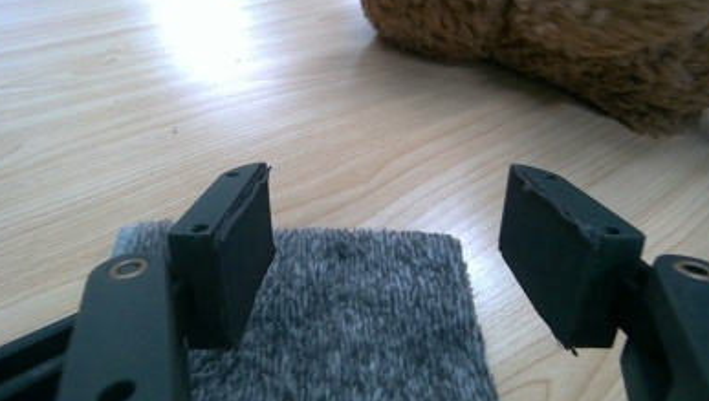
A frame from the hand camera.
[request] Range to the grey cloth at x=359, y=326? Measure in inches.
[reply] 5.7 in.
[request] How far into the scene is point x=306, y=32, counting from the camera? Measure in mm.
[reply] 310 mm.
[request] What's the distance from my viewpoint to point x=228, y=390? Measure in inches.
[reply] 5.1 in.
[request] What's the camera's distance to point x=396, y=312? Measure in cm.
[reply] 14.8 cm.
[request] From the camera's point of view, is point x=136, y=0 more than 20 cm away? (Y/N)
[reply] Y.
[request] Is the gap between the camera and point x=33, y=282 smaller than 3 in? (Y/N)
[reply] N.
